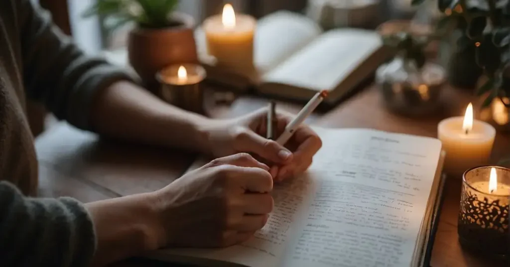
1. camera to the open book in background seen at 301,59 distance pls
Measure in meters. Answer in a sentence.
The distance from the camera to the open book in background seen at 301,59 is 1.423 meters.
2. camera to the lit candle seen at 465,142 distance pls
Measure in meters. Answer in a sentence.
The distance from the camera to the lit candle seen at 465,142 is 1.133 meters.
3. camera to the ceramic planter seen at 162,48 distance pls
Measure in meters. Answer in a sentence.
The distance from the camera to the ceramic planter seen at 162,48 is 1.304 meters.
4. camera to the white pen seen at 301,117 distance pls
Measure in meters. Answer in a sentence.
The distance from the camera to the white pen seen at 301,117 is 1.102 meters.
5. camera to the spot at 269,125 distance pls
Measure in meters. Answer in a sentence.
The distance from the camera to the spot at 269,125 is 1.135 meters.
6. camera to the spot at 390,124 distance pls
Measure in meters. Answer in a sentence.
The distance from the camera to the spot at 390,124 is 1.271 meters.
